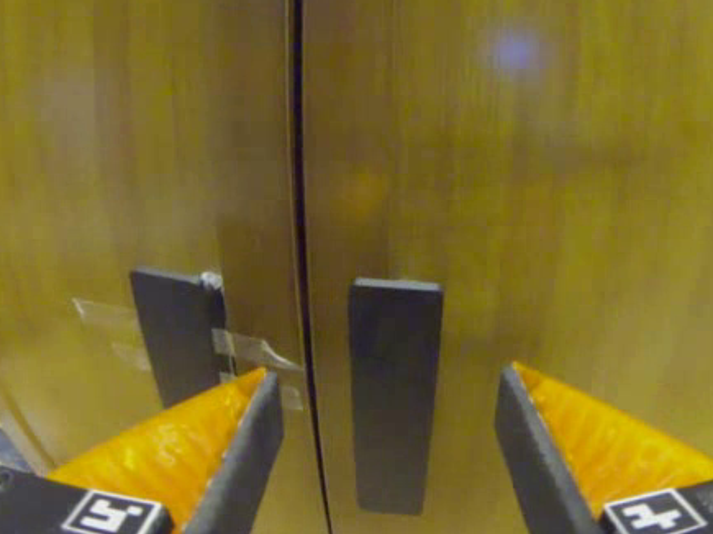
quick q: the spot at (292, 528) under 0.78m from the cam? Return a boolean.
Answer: true
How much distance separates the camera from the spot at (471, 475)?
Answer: The depth is 0.248m.
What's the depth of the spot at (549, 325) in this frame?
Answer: It's about 0.192m away.
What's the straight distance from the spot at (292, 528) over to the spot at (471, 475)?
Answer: 0.142m
